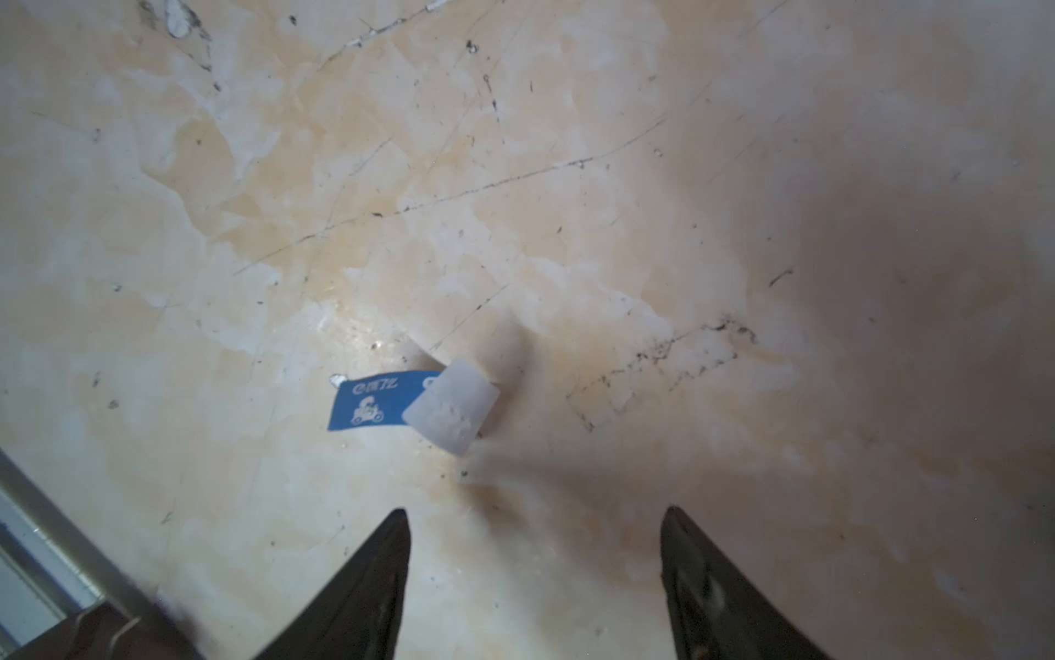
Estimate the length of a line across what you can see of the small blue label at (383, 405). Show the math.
Real span ≈ 1.4 cm
Edges: (381, 374), (385, 425)
Span in the image = √((385 − 381)² + (425 − 374)²) = 51 px
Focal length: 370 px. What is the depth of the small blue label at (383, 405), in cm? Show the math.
Depth = focal length × real span / span in the image = 370 × 1.4 / 51 = 10.2 cm
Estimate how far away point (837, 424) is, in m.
0.112
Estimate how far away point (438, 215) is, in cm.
11.9
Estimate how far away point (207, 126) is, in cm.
12.4
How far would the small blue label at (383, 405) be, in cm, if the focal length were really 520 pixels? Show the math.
Depth = focal length × real span / span in the image = 520 × 1.4 / 51 = 14.3 cm
